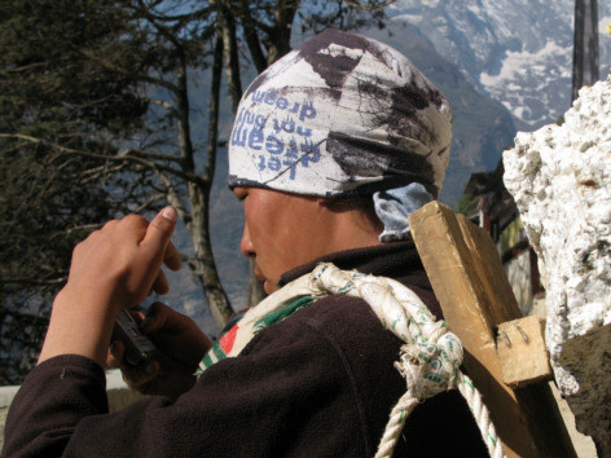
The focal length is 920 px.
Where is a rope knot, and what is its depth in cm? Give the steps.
Location: (431, 362)
Edges: (411, 392), (451, 333)
Size in the image = √((451 - 411)² + (392 - 333)²) = 71 px
Actual size ≈ 6.2 cm
Depth = focal length × actual size / size in the image = 920 × 6.2 / 71 = 80.3 cm
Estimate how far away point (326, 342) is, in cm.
85.0
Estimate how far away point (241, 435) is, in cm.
80.6
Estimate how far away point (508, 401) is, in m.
0.81
